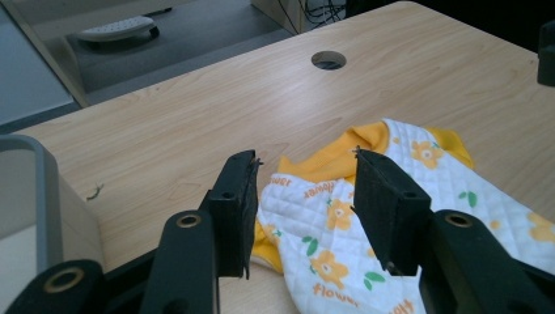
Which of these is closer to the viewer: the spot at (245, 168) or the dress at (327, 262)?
spot at (245, 168)
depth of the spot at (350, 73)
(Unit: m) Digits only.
0.376
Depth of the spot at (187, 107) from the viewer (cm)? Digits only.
34.4
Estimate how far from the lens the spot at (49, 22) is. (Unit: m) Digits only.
0.983
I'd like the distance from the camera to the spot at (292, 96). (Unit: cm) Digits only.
35.2
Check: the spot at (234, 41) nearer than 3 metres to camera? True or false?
True.
